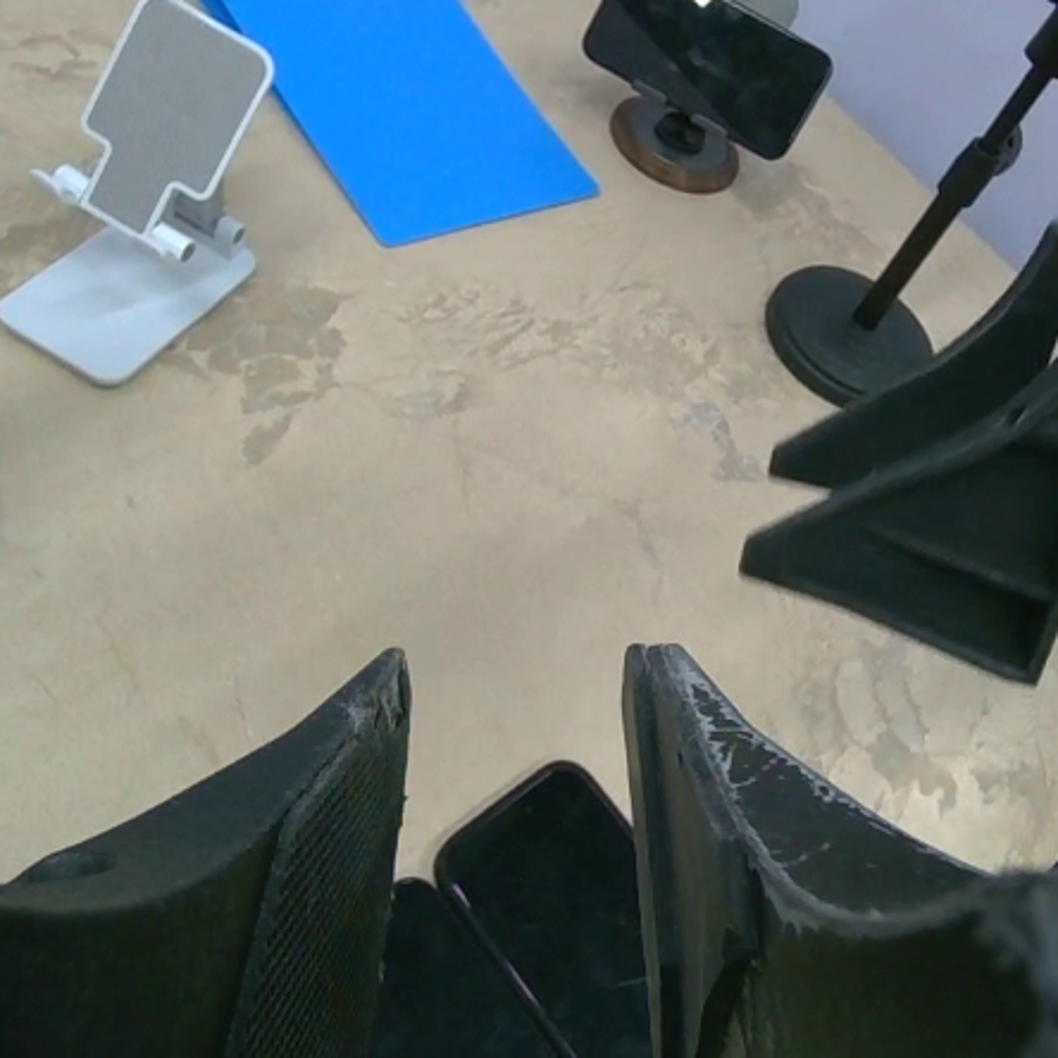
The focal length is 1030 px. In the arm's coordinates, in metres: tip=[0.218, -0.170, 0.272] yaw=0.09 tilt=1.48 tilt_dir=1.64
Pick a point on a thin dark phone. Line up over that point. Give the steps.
Thin dark phone: at (537, 868)
Spot straight below the gripper: (320, 1011)
Error right in the image ≈ 0.073 m
Error up in the image ≈ 0.054 m
Image right, in the arm's axes = (cos(yaw), sin(yaw)) = (cos(0.09), sin(0.09)) = (0.996, 0.090)
Image up, in the arm's axes = (-sin(yaw), cos(yaw)) = (-0.090, 0.996)
Move = error right × image right + error up × image up = 0.073 × (0.996, 0.090) + 0.054 × (-0.090, 0.996) = (0.068, 0.060) m
New position = tip + move = (0.218, -0.170) + (0.068, 0.060) = (0.286, -0.110) m
Distance to move = √(0.068² + 0.060²) = 0.091 m
Lined up before moving (within 0.02 m)? 0.091 ≥ 0.02, so no
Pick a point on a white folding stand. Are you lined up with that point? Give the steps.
White folding stand: at (103, 308)
Spot straight below the gripper: (320, 1011)
Error right in the image ≈ -0.144 m
Error up in the image ≈ 0.279 m
Image right, in the arm's axes = (cos(yaw), sin(yaw)) = (cos(0.09), sin(0.09)) = (0.996, 0.090)
Image up, in the arm's axes = (-sin(yaw), cos(yaw)) = (-0.090, 0.996)
Move = error right × image right + error up × image up = -0.144 × (0.996, 0.090) + 0.279 × (-0.090, 0.996) = (-0.169, 0.265) m
New position = tip + move = (0.218, -0.170) + (-0.169, 0.265) = (0.049, 0.095) m
Distance to move = √((-0.169)² + 0.265²) = 0.314 m
Lined up (within 0.02 m)? 0.314 ≥ 0.02, so no
